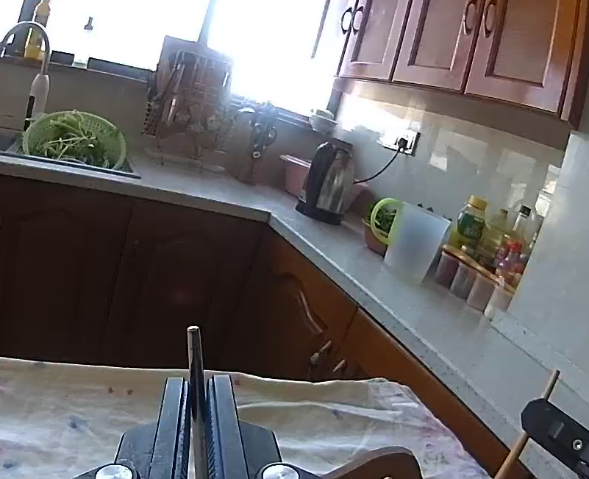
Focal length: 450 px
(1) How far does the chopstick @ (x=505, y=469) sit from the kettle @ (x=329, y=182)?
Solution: 116.6 cm
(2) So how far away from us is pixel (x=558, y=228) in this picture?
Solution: 83.1 cm
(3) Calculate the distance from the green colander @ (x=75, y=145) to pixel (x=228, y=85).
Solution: 56.6 cm
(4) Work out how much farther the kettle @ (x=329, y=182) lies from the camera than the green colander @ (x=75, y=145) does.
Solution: 17.7 cm
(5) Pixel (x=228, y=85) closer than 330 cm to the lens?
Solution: yep
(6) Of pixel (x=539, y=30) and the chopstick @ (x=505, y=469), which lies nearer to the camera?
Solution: the chopstick @ (x=505, y=469)
